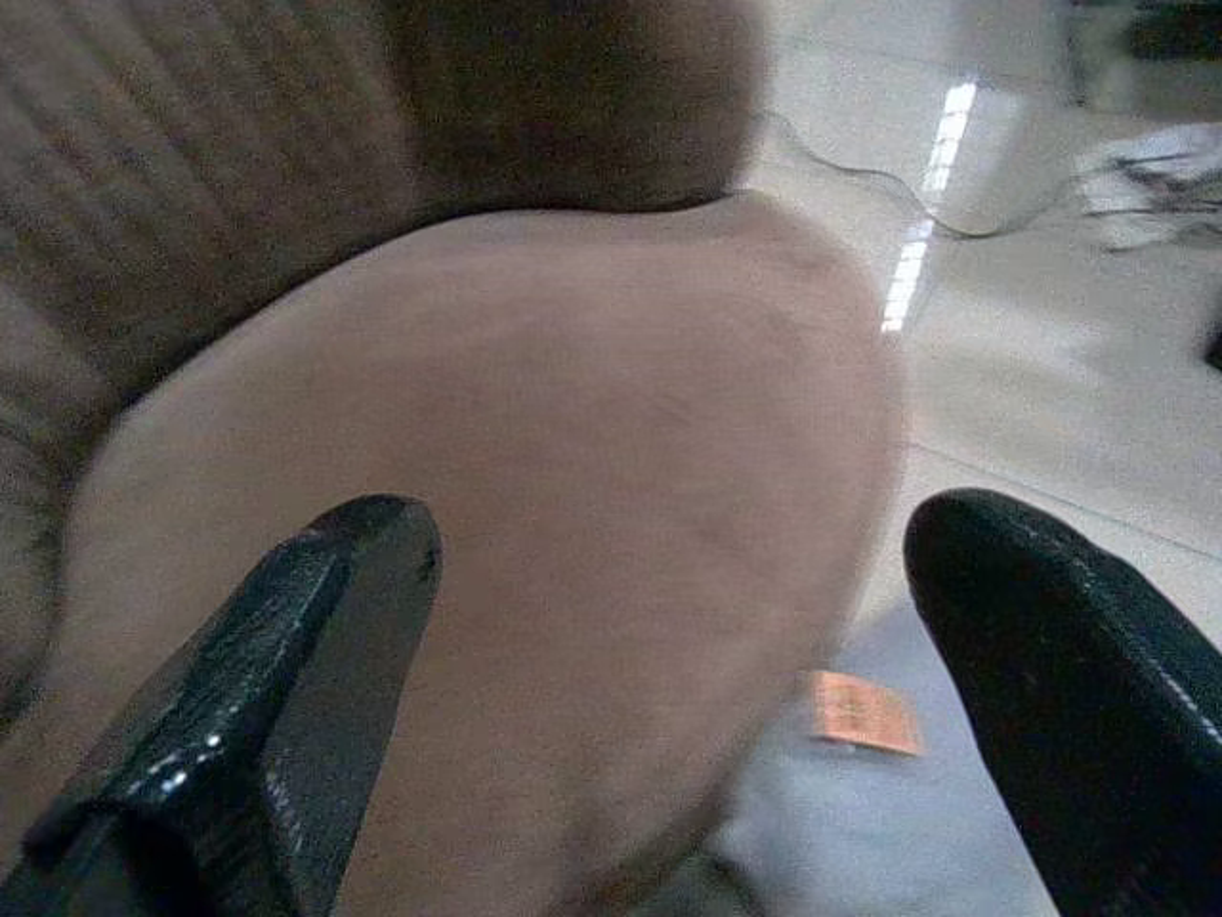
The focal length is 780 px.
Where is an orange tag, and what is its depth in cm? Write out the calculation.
Position in the image: (860, 709)
Opposite edges: (810, 702), (915, 723)
Size in pixels = sqrt((915 - 810)**2 + (723 - 702)**2) = 107 px
Real size ~ 5.9 cm
Distance = focal length * real size / size in pixels = 780 * 5.9 / 107 = 43.0 cm
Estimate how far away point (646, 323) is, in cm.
58.1
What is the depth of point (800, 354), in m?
0.571
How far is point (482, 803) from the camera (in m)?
0.388
